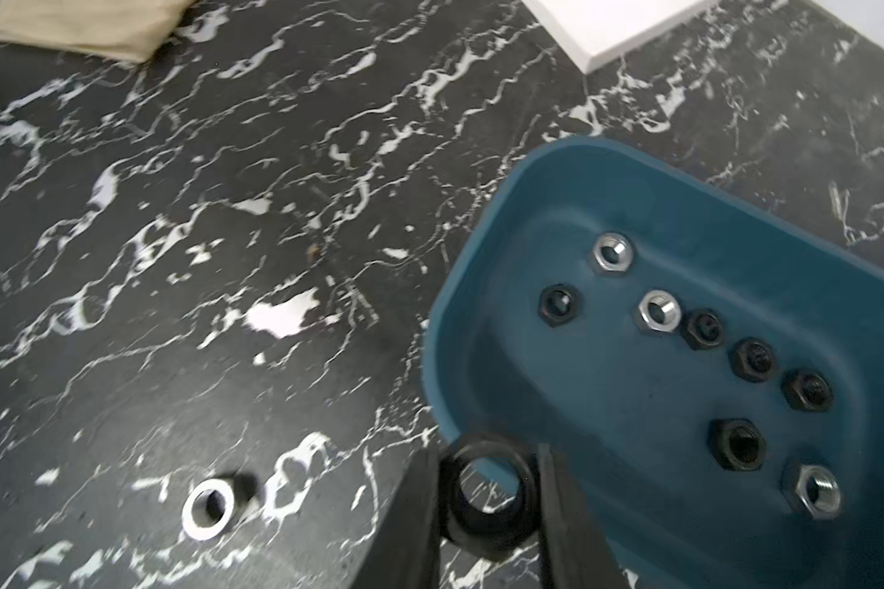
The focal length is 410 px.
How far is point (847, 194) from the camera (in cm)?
29.4
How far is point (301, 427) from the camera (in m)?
0.223
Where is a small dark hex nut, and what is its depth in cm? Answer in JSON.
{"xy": [734, 437], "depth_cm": 22.4}
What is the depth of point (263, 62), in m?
0.314
